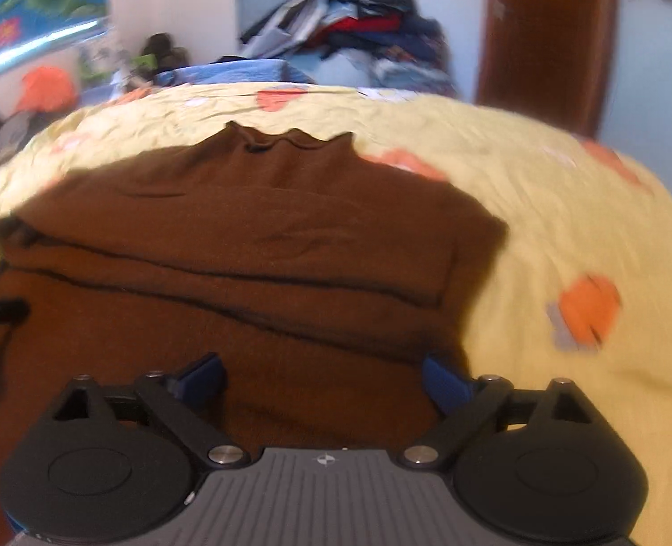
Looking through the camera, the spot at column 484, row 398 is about 3.1 in away.
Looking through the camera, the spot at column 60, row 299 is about 6.5 in away.
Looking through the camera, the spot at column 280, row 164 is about 11.1 in away.
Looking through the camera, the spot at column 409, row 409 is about 5.2 in away.
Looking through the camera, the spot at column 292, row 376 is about 5.6 in away.
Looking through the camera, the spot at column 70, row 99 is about 36.7 in away.
